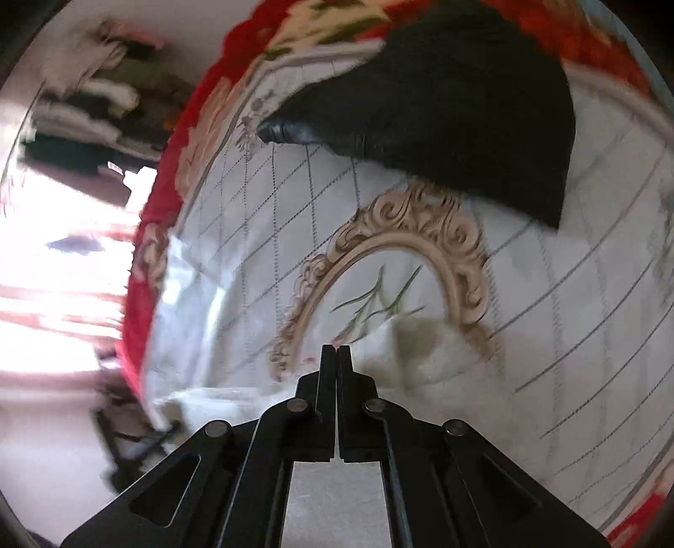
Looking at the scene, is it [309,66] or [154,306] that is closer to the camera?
[309,66]

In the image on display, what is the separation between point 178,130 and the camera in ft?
2.055

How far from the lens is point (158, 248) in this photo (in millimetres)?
593

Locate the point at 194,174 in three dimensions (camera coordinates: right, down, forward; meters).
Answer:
(-0.333, -0.275, 0.522)

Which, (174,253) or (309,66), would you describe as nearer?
(309,66)

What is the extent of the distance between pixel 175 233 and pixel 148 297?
0.734 feet

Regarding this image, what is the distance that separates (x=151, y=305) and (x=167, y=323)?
13.7 cm

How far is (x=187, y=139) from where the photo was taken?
59.0cm

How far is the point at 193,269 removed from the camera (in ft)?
1.565

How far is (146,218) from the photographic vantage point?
2.130 feet

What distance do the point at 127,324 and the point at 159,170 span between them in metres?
0.528

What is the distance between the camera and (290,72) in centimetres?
38.8

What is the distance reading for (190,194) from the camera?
52.0cm

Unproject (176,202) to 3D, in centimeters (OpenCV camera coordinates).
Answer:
(-40.5, -22.2, 56.4)

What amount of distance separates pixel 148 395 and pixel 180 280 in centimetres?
39.4

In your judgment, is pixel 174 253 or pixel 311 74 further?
pixel 174 253

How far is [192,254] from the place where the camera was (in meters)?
0.484
